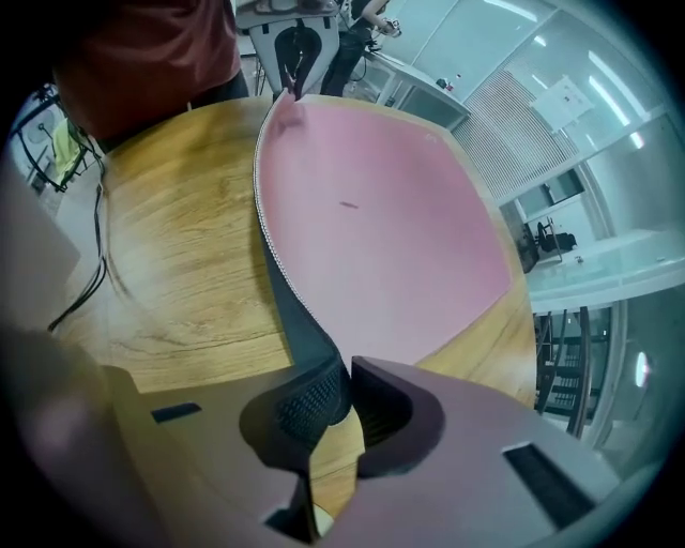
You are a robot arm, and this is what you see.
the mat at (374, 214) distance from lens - 18.6 cm.
